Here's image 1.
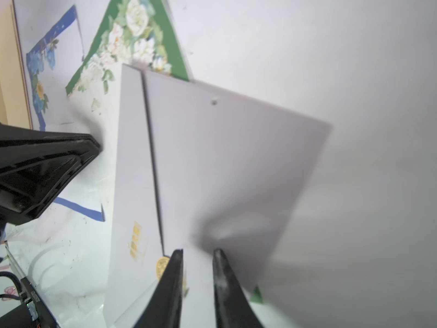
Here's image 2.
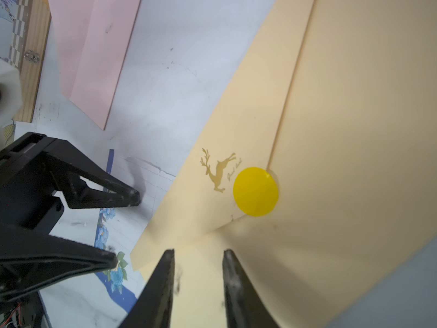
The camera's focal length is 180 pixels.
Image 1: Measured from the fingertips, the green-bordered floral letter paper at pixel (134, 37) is 12.5 centimetres away.
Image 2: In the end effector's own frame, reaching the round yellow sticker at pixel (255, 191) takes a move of 3.3 centimetres to the right, 2.4 centimetres up and 2.5 centimetres forward.
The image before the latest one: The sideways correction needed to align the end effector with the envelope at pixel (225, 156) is 1.3 centimetres to the right.
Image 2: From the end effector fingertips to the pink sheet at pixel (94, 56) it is 25.3 centimetres.
